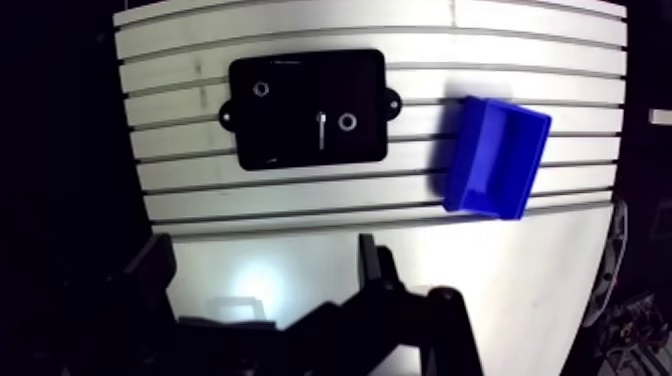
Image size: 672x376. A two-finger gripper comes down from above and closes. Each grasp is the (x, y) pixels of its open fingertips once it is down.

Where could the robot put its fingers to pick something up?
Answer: [[446, 160], [477, 174]]

